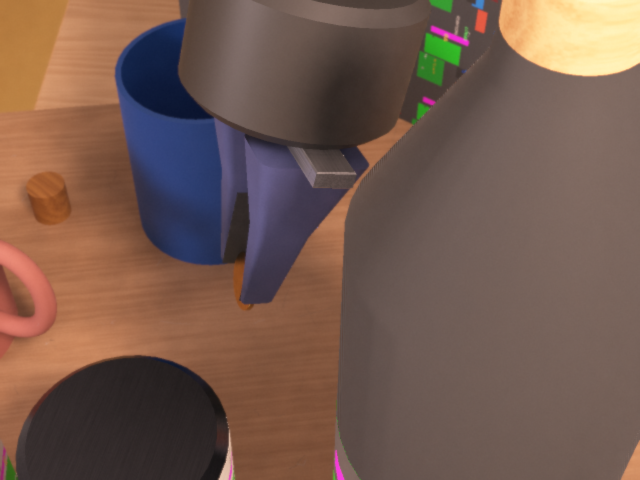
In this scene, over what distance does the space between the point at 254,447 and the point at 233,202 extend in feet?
0.464

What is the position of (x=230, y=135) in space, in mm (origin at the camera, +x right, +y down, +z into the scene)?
(-33, -38, 362)

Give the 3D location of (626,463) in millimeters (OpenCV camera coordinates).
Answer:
(82, 60, 267)

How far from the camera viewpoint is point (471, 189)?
20.5 centimetres

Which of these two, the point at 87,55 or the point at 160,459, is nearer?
the point at 160,459

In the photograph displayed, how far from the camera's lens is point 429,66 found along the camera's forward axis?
58.0 cm

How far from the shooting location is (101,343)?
506 mm

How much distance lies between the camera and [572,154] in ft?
0.640

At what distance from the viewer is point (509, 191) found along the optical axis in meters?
0.201

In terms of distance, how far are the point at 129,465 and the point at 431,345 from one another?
0.158 m

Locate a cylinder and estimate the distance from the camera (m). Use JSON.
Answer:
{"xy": [48, 198], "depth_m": 0.544}

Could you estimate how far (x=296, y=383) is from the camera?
491 millimetres

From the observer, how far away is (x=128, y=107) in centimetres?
47.9

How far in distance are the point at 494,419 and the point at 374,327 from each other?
3.4 centimetres

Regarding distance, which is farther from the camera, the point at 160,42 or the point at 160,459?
the point at 160,42

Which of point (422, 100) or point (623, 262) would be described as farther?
point (422, 100)

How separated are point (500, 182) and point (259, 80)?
0.398 feet

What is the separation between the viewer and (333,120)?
310mm
